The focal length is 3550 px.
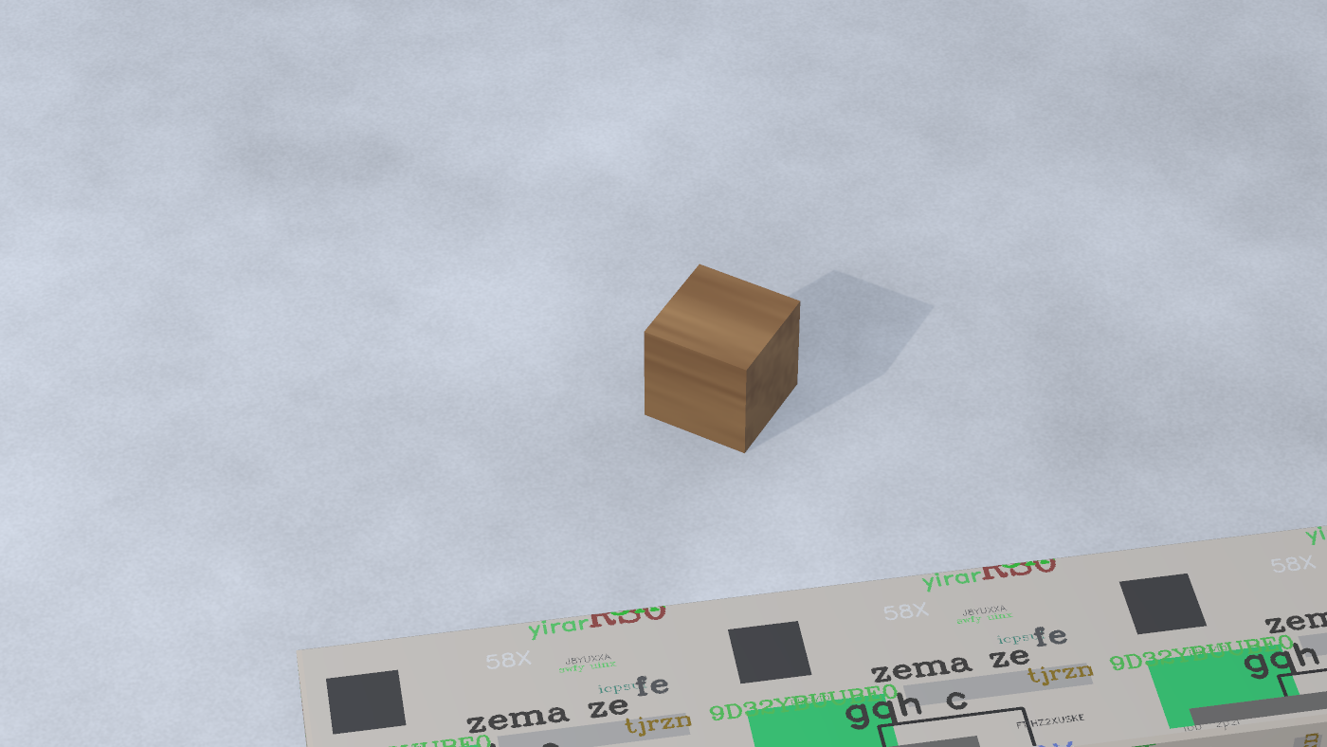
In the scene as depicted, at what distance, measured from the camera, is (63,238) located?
2.394ft

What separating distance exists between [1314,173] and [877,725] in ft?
0.877

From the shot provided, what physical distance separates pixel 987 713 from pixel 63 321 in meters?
0.262

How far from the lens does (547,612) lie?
65.4 centimetres

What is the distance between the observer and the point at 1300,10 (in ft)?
2.573

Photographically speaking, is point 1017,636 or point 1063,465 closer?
point 1017,636

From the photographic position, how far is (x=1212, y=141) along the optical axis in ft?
2.466

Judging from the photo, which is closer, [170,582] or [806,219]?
[170,582]

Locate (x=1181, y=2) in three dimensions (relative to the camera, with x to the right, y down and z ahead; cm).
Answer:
(11.5, -8.2, 78.7)

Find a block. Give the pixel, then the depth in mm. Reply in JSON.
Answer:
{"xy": [721, 357], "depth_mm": 671}

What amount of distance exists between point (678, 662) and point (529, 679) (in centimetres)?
2.2

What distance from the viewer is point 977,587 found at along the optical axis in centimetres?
53.7

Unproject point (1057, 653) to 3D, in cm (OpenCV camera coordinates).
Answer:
(5.8, 4.2, 52.7)

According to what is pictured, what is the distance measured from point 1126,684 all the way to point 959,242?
21.8 cm

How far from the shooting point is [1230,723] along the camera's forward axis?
0.517 metres

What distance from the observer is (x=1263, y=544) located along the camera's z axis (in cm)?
54.3

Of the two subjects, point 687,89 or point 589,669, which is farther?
point 687,89

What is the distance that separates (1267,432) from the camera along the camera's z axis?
2.258 feet
